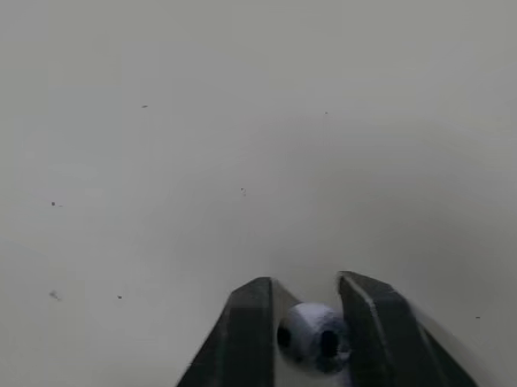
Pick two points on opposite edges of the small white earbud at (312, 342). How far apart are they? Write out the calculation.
Physical size: about 1.4 cm
Edges: (308, 371), (320, 303)
Apparent size = sqrt((320 - 308)^2 + (371 - 303)^2) = 69 px
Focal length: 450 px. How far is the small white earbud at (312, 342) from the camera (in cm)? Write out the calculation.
Depth = focal length * physical size / apparent size = 450 * 1.4 / 69 = 9.1 cm
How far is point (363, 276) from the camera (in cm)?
10.3
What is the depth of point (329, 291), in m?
0.105
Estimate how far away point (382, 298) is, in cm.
8.2
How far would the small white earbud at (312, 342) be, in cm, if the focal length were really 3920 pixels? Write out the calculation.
Depth = focal length * physical size / apparent size = 3920 * 1.4 / 69 = 79.5 cm
